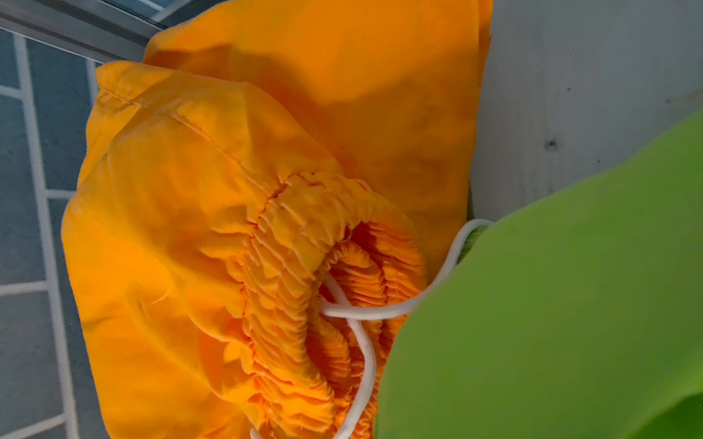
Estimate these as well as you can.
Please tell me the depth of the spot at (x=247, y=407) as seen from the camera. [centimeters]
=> 16.4 centimeters
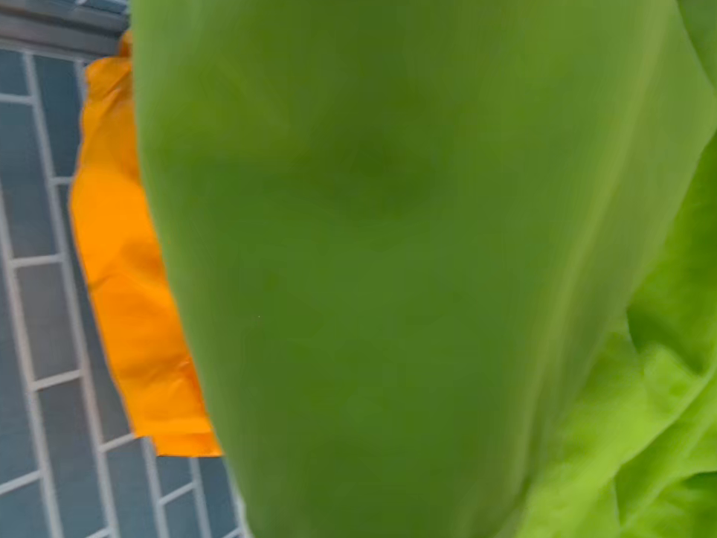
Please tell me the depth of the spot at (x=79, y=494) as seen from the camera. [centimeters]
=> 43.1 centimeters
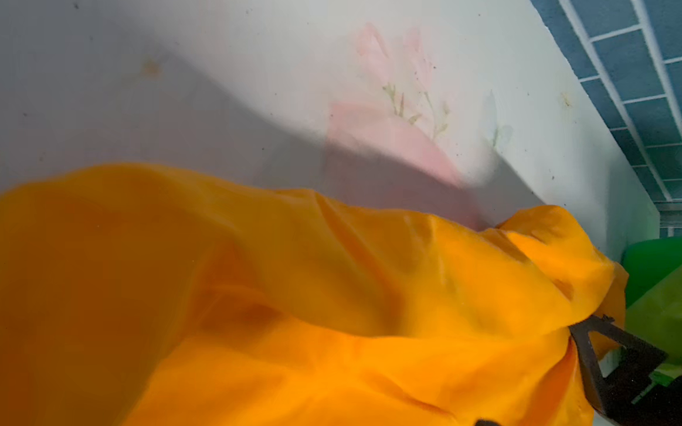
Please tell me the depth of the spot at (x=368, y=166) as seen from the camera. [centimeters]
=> 17.9 centimeters
